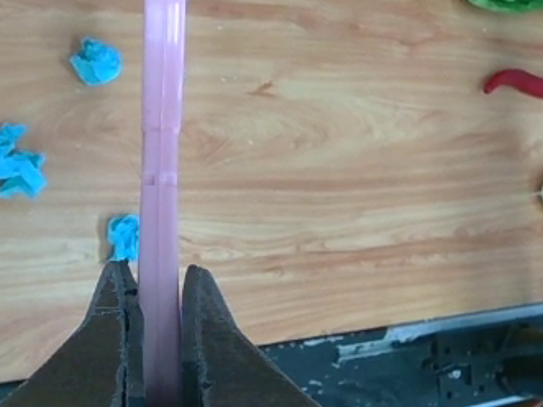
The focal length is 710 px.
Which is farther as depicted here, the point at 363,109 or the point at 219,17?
the point at 363,109

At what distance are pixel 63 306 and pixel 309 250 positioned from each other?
212 millimetres

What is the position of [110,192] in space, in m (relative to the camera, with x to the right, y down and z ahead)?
(-0.117, -0.008, 0.505)

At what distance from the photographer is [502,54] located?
725 mm

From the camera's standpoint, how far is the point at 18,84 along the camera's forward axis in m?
0.469

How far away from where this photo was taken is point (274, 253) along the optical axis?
0.580m

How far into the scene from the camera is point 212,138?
0.550 metres

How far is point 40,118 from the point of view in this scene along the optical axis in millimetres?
476

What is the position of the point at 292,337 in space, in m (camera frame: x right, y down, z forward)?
(0.015, 0.109, 0.588)

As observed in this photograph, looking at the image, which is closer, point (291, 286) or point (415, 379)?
point (291, 286)

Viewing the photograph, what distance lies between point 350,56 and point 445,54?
11.1 centimetres

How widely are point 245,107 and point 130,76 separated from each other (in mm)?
99

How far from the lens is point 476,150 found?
2.307ft

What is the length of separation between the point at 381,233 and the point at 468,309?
0.126 meters

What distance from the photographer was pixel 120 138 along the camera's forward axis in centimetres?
50.8

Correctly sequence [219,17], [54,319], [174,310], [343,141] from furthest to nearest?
1. [343,141]
2. [219,17]
3. [54,319]
4. [174,310]

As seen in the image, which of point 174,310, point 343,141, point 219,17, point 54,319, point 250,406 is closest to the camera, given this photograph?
point 250,406

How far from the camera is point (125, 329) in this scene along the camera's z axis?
4.01 inches

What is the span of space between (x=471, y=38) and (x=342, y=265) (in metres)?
0.260

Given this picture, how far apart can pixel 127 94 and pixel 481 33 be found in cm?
37.2

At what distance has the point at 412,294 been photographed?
658mm

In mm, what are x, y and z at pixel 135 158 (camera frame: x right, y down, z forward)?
(-101, -33, 514)

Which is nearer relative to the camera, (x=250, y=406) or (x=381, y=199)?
(x=250, y=406)
